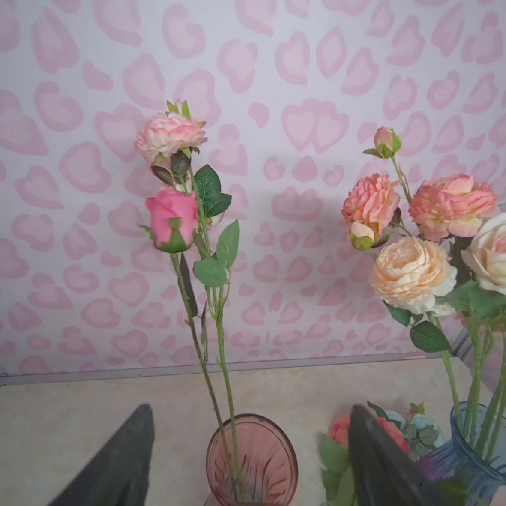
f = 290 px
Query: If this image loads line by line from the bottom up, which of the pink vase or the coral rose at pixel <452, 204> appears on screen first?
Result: the pink vase
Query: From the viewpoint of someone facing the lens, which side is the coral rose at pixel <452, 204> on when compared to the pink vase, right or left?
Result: left
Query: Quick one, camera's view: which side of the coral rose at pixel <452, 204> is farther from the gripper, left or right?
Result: right
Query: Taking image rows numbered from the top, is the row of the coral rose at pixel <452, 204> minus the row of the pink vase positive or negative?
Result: negative
